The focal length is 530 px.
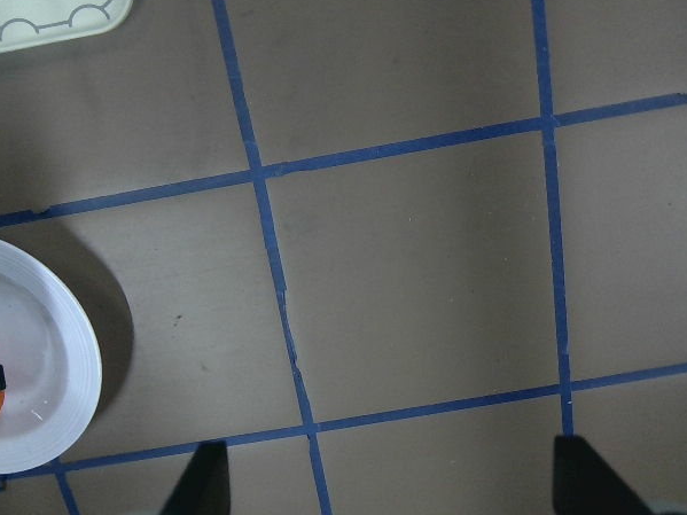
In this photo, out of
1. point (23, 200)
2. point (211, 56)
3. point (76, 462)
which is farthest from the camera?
point (76, 462)

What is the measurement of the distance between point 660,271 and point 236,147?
37.6 cm

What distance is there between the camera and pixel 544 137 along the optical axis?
1.400 ft

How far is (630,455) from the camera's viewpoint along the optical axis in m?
0.504

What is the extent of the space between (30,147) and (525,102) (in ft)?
1.311

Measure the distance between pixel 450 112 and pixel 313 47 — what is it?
119mm

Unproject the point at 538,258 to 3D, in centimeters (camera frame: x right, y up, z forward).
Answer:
(16.8, -0.1, 45.4)

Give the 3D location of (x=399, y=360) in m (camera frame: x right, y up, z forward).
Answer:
(0.051, -0.093, 0.479)

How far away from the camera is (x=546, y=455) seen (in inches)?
19.85

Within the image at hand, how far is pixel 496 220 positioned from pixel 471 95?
104 millimetres

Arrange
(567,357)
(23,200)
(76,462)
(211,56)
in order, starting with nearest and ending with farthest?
(211,56)
(23,200)
(567,357)
(76,462)

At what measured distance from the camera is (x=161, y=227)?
44.8cm

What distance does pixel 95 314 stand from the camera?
18.43 inches

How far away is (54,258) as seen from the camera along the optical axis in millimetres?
454

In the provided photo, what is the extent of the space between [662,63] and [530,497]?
1.338 ft

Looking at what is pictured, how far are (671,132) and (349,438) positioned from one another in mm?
385

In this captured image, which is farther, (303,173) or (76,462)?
(76,462)

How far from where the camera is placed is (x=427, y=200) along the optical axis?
0.441 metres

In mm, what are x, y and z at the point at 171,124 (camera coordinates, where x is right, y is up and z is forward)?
(-138, 107, 426)

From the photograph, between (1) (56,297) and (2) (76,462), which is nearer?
(1) (56,297)

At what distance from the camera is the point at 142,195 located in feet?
1.446

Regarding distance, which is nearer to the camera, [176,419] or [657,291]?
[657,291]

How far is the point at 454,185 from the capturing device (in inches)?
17.22
